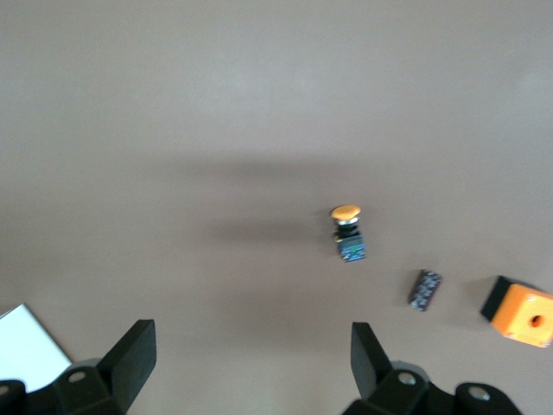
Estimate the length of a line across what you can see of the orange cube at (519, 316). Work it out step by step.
Physical size ≈ 8.6 cm
Opposite edges: (511, 339), (531, 286)
Size in the image = √((531 − 511)² + (339 − 286)²) = 57 px
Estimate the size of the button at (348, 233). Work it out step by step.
Physical size ≈ 8.6 cm
Opposite edges: (345, 205), (351, 261)
Size in the image = √((351 − 345)² + (261 − 205)²) = 56 px
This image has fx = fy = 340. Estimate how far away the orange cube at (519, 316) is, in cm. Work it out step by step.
Distance from the camera = focal length × physical size ÷ size in the image = 340 × 8.6 ÷ 57 = 51.3 cm
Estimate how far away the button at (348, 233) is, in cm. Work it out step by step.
Distance from the camera = focal length × physical size ÷ size in the image = 340 × 8.6 ÷ 56 = 52.2 cm
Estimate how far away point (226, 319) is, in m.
0.553
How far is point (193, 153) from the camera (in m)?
0.482
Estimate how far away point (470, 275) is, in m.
0.546
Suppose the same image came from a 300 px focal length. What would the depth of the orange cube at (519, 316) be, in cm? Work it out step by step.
Distance from the camera = focal length × physical size ÷ size in the image = 300 × 8.6 ÷ 57 = 45.3 cm
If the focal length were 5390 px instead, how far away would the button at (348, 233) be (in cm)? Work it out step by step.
Distance from the camera = focal length × physical size ÷ size in the image = 5390 × 8.6 ÷ 56 = 827.8 cm
